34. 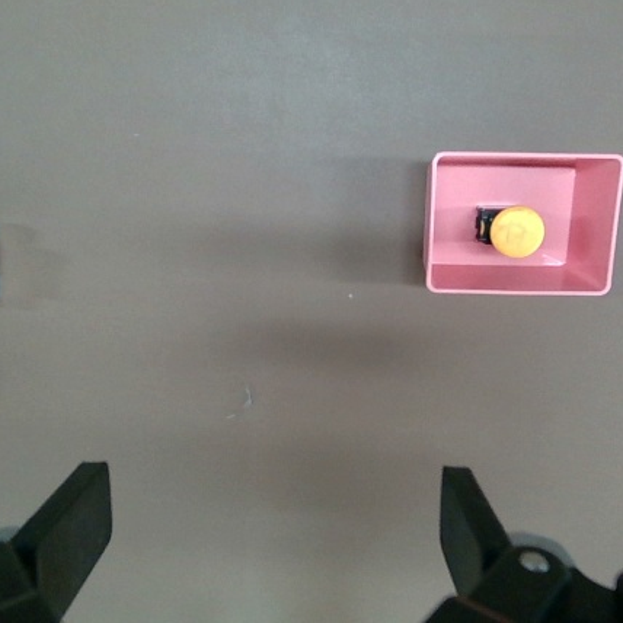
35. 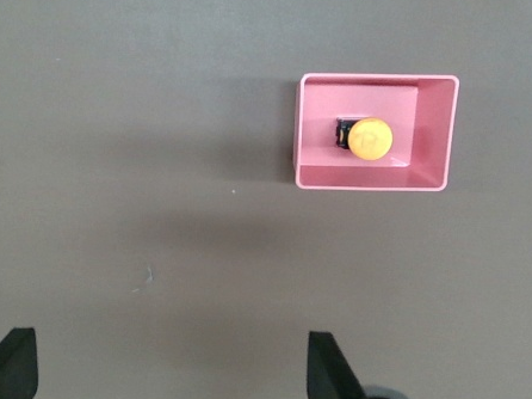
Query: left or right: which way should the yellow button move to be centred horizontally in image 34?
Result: Left
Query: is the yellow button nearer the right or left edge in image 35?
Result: Right
